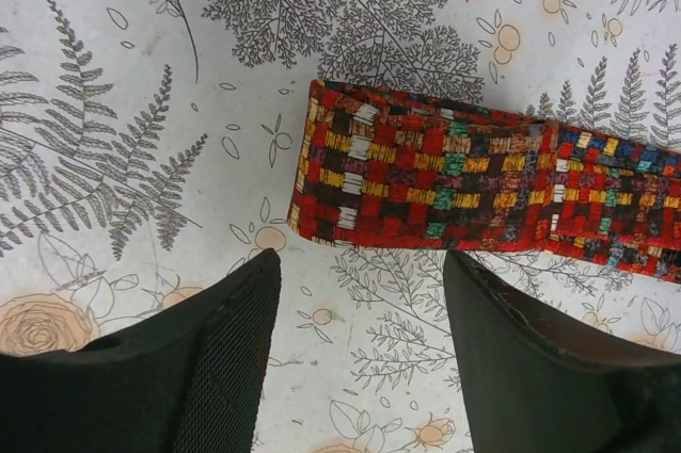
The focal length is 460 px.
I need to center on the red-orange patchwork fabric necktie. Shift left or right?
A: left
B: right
B

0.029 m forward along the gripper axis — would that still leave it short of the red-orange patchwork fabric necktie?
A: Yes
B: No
B

